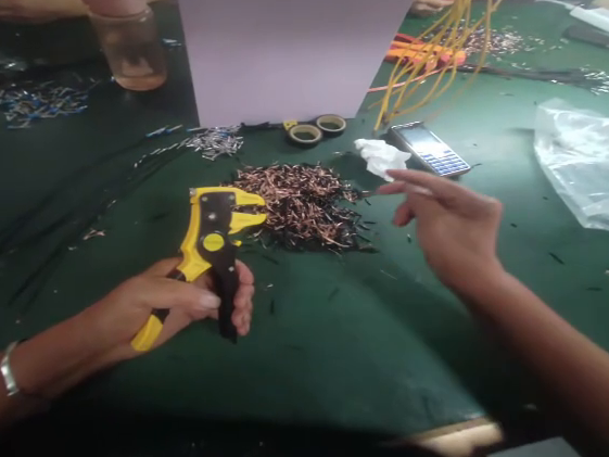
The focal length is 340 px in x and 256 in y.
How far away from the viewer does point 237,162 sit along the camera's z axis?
0.43m

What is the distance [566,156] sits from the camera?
521 mm

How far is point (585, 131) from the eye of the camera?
534mm

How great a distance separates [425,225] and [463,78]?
51.5cm

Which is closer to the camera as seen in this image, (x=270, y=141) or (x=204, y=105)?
(x=204, y=105)

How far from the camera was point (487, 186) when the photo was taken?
48.5 cm

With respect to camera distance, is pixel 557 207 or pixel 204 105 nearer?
pixel 204 105

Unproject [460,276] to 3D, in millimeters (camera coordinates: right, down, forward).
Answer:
(116, 45, 286)

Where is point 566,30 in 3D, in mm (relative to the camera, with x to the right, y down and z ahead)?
(595, -594, 745)

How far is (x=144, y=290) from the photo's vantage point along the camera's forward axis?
0.813 feet

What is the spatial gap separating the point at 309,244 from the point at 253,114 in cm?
24.1

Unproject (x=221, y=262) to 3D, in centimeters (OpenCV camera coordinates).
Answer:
(-7.1, 3.6, 29.6)

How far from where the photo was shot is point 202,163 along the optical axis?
0.42m

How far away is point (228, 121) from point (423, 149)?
0.28m

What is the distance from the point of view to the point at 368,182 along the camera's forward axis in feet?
1.47

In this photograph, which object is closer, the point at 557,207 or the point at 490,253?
the point at 490,253

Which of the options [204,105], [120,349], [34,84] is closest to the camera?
[120,349]

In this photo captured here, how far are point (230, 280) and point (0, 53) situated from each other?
649 millimetres

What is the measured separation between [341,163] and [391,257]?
171 millimetres

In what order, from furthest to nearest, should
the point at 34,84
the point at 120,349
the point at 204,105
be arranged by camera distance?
the point at 34,84, the point at 204,105, the point at 120,349

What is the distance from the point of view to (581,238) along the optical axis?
1.511ft

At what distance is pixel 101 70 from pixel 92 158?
245mm

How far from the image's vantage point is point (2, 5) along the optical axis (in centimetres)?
43.8
